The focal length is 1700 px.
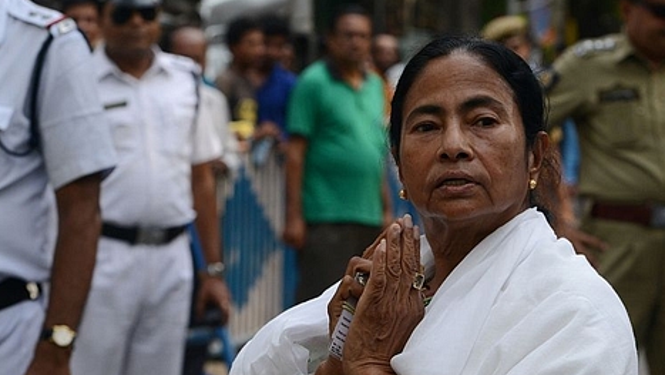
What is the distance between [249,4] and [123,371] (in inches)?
511

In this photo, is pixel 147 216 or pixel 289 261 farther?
pixel 289 261

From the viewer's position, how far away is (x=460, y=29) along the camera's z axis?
14604 mm

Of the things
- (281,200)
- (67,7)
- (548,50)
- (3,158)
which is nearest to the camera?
(3,158)

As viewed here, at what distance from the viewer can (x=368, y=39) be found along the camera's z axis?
8.74m

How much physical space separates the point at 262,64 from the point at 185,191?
497cm

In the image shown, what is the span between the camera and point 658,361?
678 cm

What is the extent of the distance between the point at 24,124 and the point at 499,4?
28066mm

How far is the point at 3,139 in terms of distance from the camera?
169 inches

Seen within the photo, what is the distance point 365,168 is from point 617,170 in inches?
70.5

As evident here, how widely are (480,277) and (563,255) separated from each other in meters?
0.15

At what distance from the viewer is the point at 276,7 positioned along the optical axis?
19.4 meters

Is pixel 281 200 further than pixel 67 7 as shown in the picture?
Yes

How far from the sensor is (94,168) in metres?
4.39

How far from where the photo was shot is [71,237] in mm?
4386

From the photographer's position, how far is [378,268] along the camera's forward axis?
2.98 metres

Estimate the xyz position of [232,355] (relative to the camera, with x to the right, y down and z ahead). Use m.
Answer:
(-0.46, 0.77, 7.80)

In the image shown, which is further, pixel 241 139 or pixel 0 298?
pixel 241 139

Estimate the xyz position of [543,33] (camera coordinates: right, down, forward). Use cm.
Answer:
(302, -221, 2441)

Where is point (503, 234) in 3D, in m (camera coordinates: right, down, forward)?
(0.30, 0.08, 3.01)

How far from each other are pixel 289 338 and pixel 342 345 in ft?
0.65

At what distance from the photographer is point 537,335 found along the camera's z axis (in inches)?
109

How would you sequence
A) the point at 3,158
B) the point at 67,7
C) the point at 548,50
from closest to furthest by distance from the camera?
the point at 3,158, the point at 67,7, the point at 548,50
